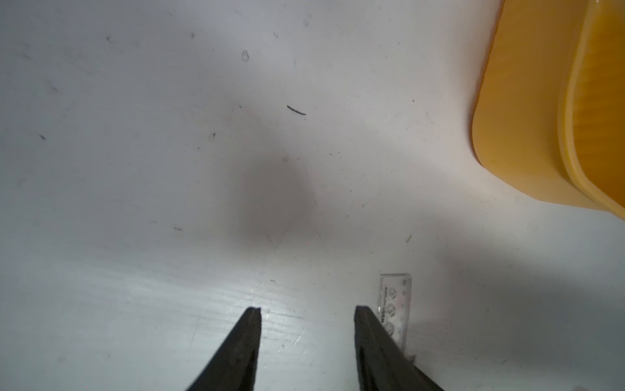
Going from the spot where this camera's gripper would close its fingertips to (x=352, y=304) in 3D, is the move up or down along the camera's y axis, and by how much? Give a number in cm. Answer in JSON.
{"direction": "down", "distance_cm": 2.8}

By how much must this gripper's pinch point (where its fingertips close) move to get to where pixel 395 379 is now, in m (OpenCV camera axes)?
(0.023, -0.003, -0.036)

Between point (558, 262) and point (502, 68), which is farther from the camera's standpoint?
point (558, 262)

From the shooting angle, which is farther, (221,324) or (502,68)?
(502,68)

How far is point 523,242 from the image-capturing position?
0.225 meters

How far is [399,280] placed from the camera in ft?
0.577

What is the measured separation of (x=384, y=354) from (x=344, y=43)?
0.163m

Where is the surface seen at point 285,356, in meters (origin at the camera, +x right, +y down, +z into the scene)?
(-0.016, 0.105, 0.149)

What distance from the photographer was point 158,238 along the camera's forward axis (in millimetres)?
121

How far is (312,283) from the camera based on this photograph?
0.152m

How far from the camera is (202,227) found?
0.128 metres

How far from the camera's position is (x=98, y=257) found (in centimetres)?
11.3

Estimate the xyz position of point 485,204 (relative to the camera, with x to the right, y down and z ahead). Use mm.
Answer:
(163, 11, 202)

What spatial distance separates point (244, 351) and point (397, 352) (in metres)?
0.049

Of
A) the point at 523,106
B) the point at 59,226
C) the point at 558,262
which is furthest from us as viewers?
the point at 558,262

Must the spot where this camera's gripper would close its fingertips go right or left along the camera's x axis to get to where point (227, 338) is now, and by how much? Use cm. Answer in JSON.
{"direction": "left", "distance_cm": 2.8}

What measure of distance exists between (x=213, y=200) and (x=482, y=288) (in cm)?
25.0

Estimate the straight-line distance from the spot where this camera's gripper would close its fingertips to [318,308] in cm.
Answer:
6.5

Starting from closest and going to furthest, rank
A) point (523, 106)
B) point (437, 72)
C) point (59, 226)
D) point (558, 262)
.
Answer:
point (59, 226)
point (523, 106)
point (437, 72)
point (558, 262)

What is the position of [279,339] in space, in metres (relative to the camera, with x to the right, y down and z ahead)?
(-0.020, 0.093, 0.147)

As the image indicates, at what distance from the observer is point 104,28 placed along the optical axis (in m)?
0.108

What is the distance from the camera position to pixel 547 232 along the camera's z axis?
0.781 feet

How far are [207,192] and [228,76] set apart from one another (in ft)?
0.212

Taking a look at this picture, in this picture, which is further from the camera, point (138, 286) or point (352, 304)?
point (352, 304)

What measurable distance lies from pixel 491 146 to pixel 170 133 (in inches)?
9.03

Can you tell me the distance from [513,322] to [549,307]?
0.063m

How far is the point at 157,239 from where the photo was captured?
12.1 cm
